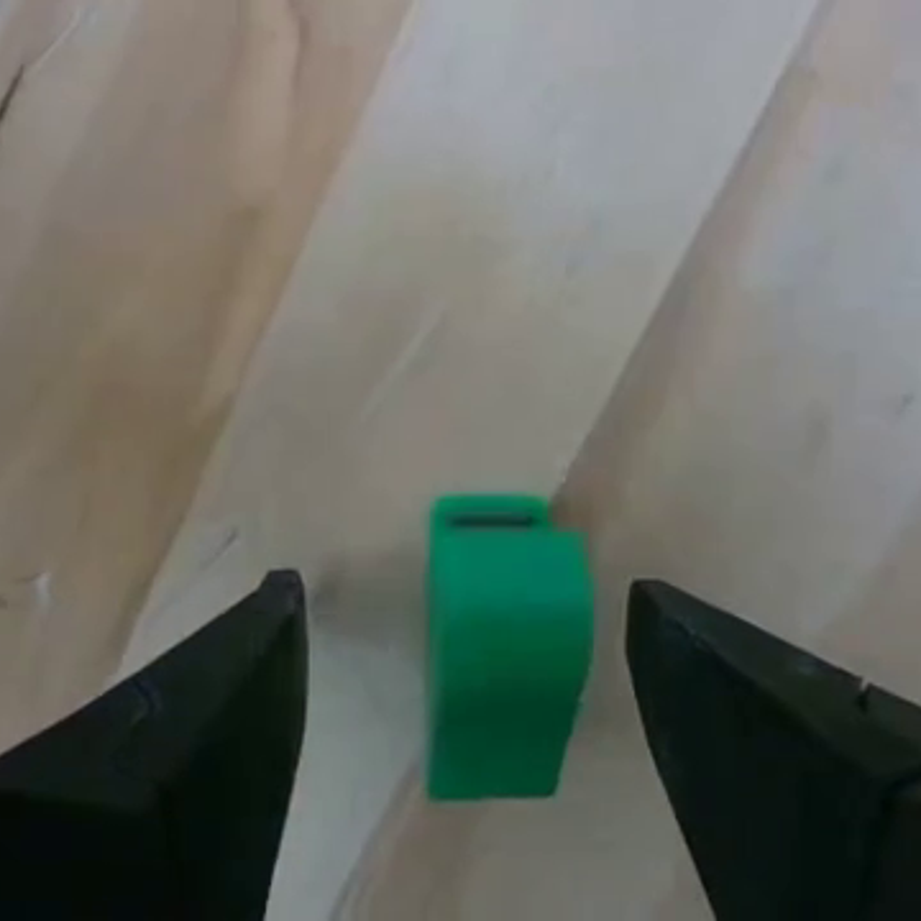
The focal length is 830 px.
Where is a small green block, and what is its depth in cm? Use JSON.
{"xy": [505, 638], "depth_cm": 9.9}
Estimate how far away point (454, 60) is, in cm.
10.8
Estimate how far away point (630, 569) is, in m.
0.121
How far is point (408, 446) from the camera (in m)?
0.116
